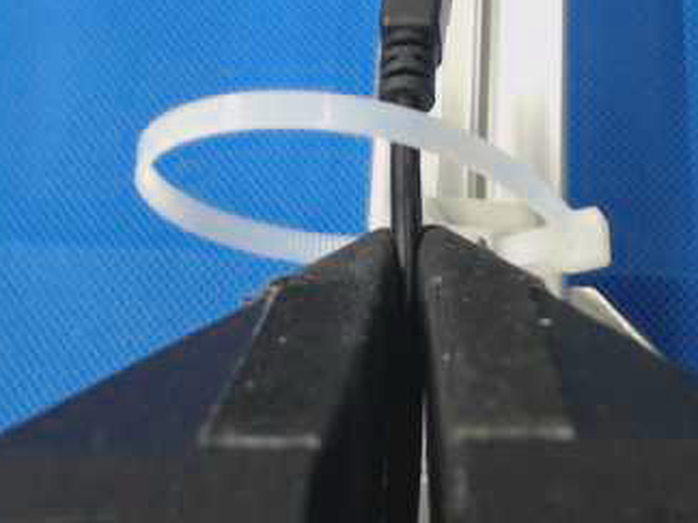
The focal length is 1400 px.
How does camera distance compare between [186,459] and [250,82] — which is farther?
[250,82]

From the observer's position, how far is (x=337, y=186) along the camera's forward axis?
0.791ft

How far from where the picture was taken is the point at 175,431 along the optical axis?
0.279 ft

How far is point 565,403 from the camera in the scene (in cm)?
9.0

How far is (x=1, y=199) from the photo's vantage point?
24.7 centimetres

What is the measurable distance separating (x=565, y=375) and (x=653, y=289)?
13.7 centimetres

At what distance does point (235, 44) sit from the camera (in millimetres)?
255

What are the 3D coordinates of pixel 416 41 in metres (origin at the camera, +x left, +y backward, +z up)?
(-0.008, -0.163, 0.026)

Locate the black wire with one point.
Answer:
(419, 3)

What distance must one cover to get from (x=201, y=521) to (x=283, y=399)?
0.018 meters

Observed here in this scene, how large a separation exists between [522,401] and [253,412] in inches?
0.68

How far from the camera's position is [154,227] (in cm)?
24.2

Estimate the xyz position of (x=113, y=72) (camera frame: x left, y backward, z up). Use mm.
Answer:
(43, -255, 34)

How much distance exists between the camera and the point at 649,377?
0.095 m

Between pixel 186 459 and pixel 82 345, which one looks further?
pixel 82 345

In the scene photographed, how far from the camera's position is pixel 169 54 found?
256 millimetres

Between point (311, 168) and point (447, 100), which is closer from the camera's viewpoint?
point (447, 100)

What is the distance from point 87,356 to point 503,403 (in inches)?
6.01
